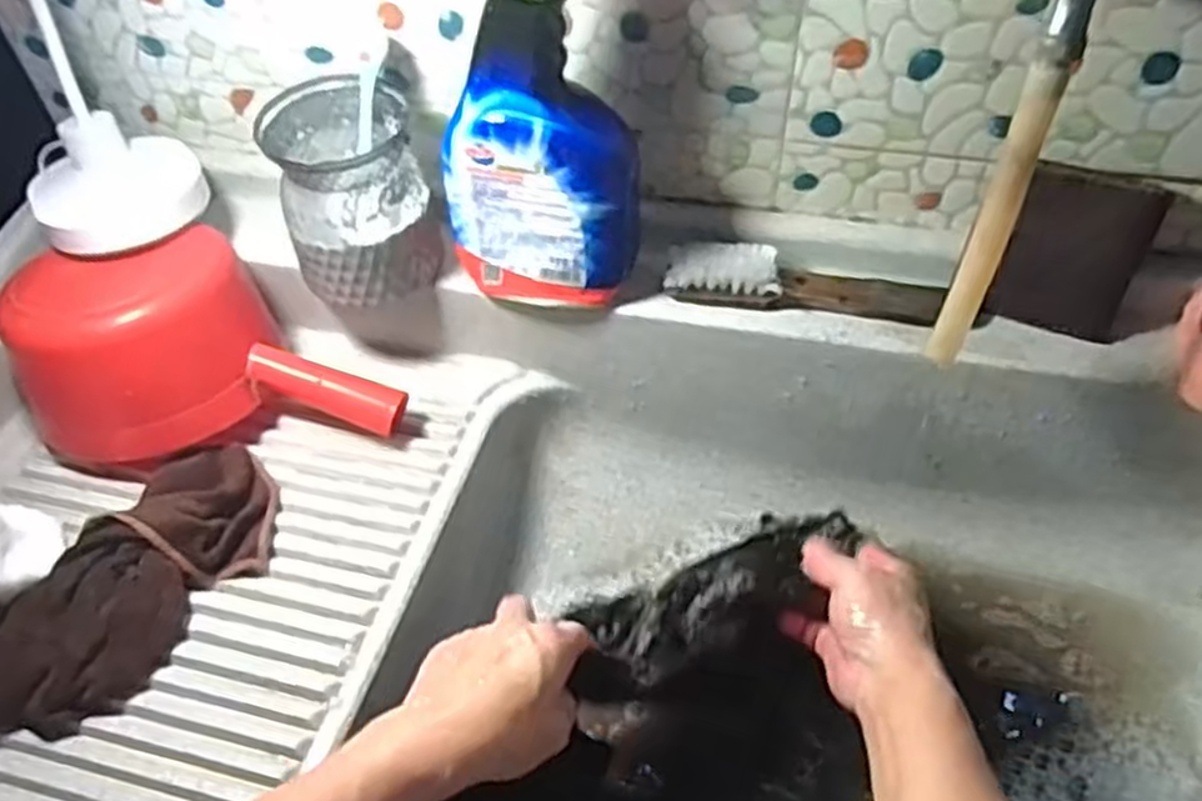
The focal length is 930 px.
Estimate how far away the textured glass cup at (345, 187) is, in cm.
64.9
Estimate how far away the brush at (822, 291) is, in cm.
63.5
